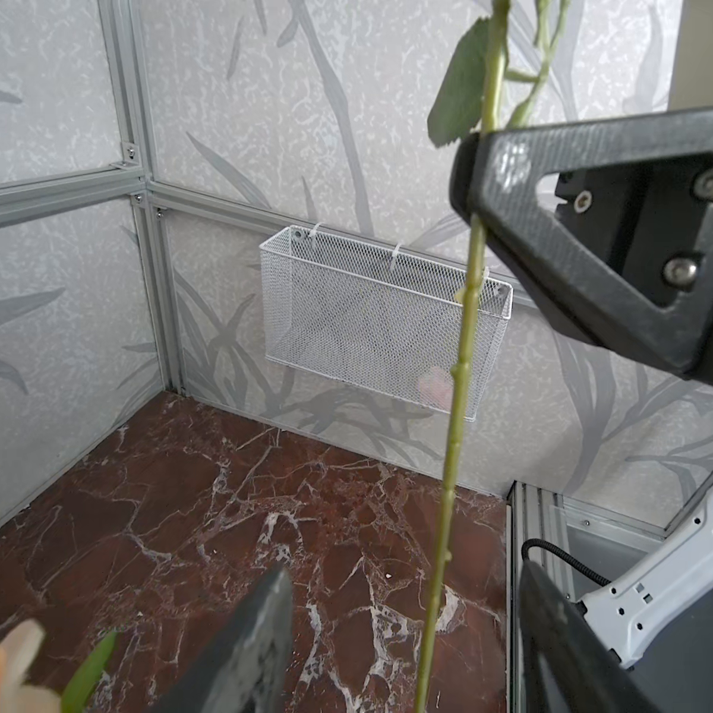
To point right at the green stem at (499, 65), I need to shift 23 millimeters to the right and 102 millimeters up.
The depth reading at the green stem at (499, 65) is 91 millimeters.
